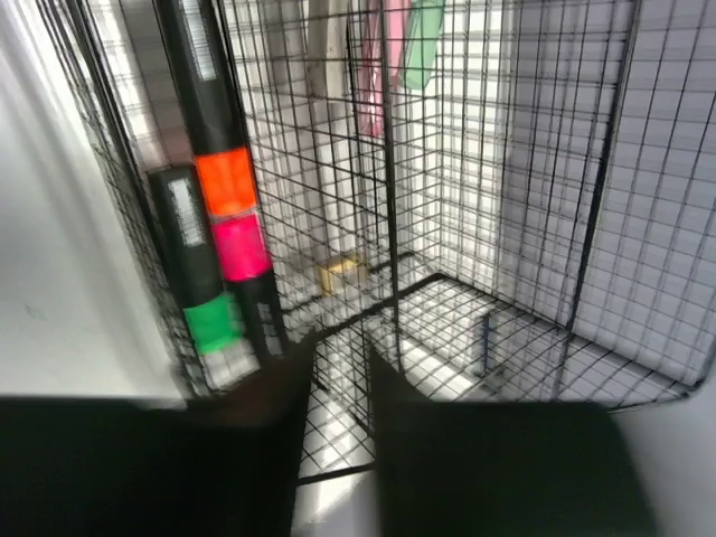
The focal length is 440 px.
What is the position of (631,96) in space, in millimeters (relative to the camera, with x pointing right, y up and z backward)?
(222, 145, -352)

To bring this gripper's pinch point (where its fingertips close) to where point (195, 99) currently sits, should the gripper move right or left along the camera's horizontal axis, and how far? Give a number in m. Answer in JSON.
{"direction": "left", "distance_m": 0.068}

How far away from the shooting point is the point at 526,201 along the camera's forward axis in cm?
48.0

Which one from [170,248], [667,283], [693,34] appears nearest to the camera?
[170,248]

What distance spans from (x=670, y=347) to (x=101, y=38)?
511 millimetres

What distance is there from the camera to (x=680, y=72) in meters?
0.319

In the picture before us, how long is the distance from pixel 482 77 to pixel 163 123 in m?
0.269

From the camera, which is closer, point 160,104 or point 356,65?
point 160,104

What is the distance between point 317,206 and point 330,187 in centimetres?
1.7

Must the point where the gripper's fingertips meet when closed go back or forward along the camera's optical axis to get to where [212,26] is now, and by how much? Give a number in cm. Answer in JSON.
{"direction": "forward", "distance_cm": 4.4}

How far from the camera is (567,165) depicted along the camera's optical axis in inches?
16.73

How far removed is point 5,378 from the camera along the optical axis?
237 millimetres

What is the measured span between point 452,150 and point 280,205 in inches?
6.76

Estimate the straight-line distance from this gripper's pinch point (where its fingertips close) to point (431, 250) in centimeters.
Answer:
27.8

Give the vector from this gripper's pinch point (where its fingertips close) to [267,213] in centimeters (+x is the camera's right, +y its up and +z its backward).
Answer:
(-5.5, 5.9, -14.8)

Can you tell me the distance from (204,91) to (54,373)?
0.606 ft

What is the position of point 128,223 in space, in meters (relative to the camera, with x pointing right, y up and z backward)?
(-0.132, 0.030, -0.249)

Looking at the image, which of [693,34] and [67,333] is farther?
[693,34]

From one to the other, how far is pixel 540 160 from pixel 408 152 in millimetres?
171

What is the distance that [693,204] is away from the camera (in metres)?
0.351

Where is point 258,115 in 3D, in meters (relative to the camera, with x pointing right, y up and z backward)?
(-0.061, 0.098, -0.270)

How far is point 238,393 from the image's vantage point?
0.271ft

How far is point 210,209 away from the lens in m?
0.225

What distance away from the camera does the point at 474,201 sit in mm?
432

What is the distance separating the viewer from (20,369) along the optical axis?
0.789 feet

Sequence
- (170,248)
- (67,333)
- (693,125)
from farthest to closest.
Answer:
1. (693,125)
2. (67,333)
3. (170,248)
